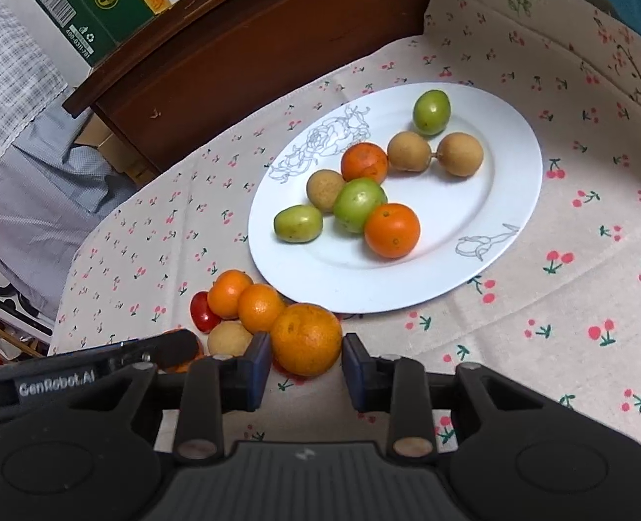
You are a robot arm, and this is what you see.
**Question:** Tell me the distance from the viewpoint to pixel column 422, row 426. (in m)
**Answer:** 0.065 metres

**Question:** which of pixel column 131, row 410 and pixel column 219, row 210 does the camera see from farther away
**Answer:** pixel column 219, row 210

**Question:** I want to know how far pixel column 313, row 52 is from the camera. (in m)
**Answer:** 0.363 metres

